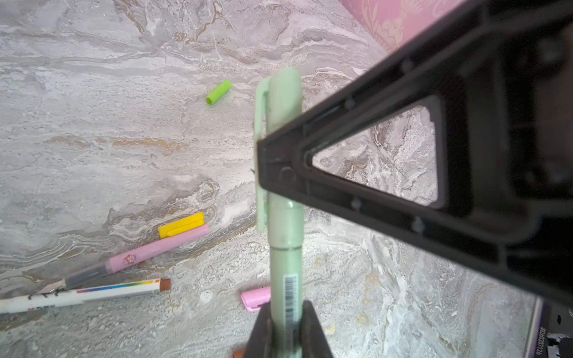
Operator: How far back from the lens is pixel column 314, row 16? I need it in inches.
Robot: Maybe 19.6 inches.
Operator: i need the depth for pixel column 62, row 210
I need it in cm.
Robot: Pixel column 62, row 210 sits about 20.0 centimeters away.
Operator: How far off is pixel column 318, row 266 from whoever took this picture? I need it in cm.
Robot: I'd estimate 25.4 centimeters.
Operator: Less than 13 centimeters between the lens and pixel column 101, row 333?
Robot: nope
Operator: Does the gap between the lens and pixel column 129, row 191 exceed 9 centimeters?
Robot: yep
